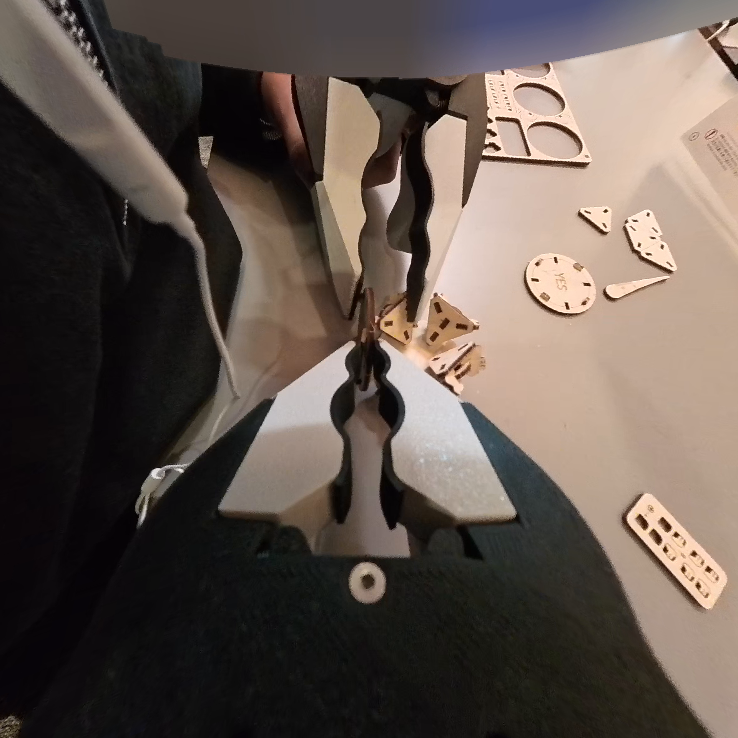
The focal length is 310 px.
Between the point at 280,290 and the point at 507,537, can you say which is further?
the point at 280,290

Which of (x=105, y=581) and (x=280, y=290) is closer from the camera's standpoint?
(x=105, y=581)

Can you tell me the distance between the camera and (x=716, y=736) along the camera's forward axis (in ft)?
0.467

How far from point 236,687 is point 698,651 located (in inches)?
9.27

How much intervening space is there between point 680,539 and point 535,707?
0.206 m

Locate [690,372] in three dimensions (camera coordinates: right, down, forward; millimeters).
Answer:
(223, 3, 214)

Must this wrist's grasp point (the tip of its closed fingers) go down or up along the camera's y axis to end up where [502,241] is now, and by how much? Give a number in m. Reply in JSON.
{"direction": "up", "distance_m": 0.085}

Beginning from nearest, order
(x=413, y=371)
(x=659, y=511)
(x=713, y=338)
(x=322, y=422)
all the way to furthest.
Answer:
(x=322, y=422) < (x=413, y=371) < (x=659, y=511) < (x=713, y=338)

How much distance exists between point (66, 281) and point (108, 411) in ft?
0.201

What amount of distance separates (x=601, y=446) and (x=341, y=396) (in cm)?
17.9

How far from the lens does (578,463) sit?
18.3cm

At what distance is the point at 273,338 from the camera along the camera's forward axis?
0.192 m

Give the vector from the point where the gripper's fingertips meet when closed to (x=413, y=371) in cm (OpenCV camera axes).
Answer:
(1.5, 1.5, -4.4)

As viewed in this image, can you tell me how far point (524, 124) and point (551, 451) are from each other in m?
0.303

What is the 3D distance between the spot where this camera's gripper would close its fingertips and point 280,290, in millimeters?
88

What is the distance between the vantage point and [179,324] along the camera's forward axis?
165 mm

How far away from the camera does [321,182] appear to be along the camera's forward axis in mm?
137

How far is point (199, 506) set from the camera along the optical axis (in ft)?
0.213

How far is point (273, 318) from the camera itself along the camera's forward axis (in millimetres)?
198

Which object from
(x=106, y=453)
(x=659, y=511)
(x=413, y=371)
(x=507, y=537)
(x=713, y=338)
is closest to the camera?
(x=507, y=537)

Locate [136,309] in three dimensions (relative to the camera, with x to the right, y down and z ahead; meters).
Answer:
(-0.108, -0.028, 0.144)

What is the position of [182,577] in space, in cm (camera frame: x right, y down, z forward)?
(-3.3, 3.6, 5.4)

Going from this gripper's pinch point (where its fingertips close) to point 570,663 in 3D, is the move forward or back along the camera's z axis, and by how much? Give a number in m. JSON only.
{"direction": "back", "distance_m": 0.111}

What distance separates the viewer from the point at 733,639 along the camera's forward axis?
157 mm

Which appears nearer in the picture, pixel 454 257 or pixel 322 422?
pixel 322 422

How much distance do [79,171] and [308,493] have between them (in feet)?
0.402

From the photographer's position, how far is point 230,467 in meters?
0.073
